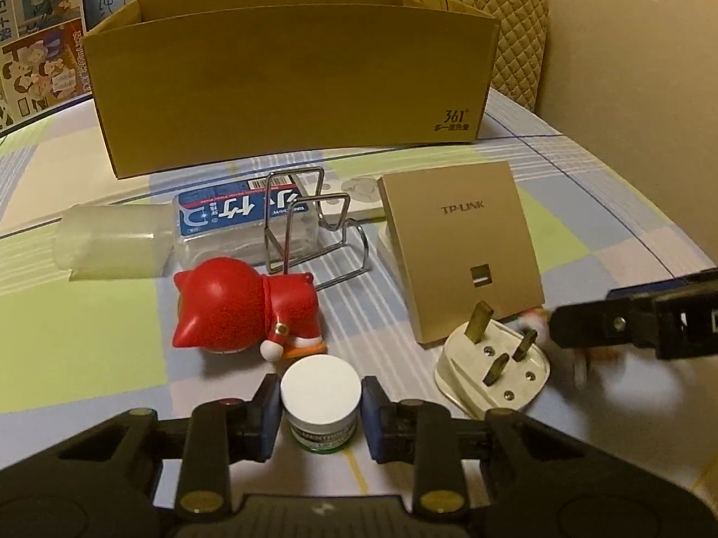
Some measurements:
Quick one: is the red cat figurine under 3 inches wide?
Yes
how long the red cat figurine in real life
2.5 inches
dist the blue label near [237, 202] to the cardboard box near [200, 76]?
4.4 inches
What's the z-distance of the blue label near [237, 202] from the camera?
9.2 inches
